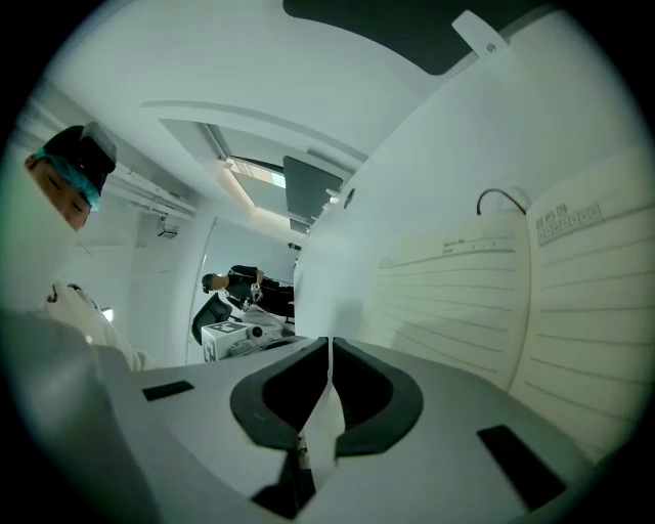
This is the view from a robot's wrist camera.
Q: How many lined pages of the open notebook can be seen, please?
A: Two lined pages can be seen.
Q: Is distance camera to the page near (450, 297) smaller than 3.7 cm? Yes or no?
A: No.
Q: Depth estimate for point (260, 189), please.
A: 166.2 cm.
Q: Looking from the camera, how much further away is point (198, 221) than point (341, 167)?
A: 175.4 cm.
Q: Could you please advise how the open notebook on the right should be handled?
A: Hold the paper gently so that it doesn't crease or tear.
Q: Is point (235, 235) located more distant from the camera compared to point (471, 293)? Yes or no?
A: Yes.
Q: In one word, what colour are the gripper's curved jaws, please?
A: Black
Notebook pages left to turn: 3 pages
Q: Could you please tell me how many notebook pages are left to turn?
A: 3 pages
